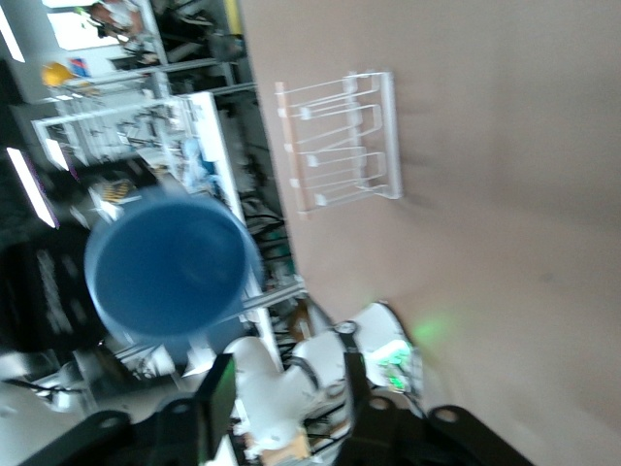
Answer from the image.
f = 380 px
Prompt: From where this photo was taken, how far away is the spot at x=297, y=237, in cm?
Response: The camera is 146.0 centimetres from the spot at x=297, y=237.

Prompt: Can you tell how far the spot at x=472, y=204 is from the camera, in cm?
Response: Looks like 56.9 centimetres.

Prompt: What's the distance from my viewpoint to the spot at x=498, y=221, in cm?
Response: It's roughly 53.2 centimetres from the lens.

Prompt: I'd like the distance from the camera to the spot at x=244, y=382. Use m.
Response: It's 0.797 metres away.

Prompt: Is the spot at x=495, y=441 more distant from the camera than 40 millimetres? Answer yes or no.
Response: Yes

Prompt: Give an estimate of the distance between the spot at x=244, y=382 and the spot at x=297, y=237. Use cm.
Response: About 73.5 centimetres.

